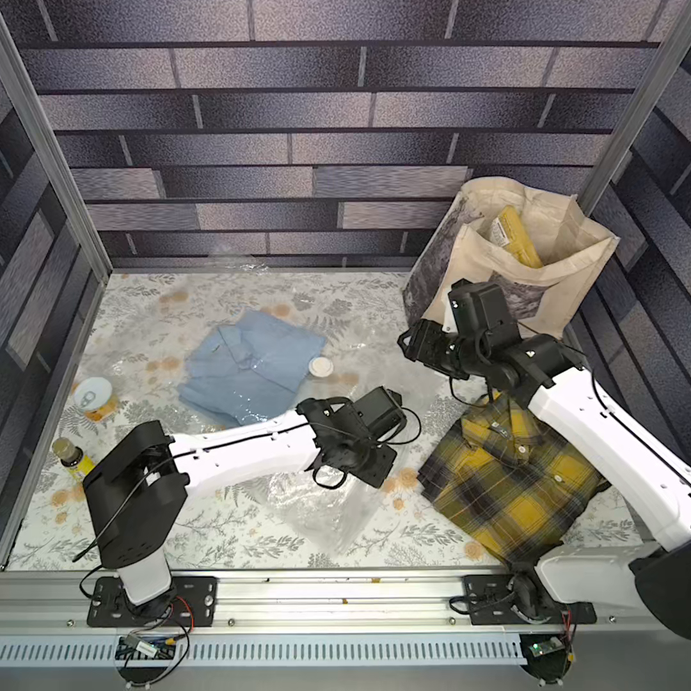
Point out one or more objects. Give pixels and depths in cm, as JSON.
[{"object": "white round tape roll", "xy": [92, 394], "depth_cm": 93.4}]
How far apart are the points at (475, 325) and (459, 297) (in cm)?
4.2
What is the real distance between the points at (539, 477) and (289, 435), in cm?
53.7
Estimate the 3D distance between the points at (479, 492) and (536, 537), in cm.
10.7
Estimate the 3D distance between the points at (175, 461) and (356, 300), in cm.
78.3
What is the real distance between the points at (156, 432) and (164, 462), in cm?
3.6
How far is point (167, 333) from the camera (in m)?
1.111
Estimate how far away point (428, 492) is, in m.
0.841
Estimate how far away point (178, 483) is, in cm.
44.4
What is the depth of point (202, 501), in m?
0.862
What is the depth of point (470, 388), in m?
1.017
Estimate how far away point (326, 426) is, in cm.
58.9
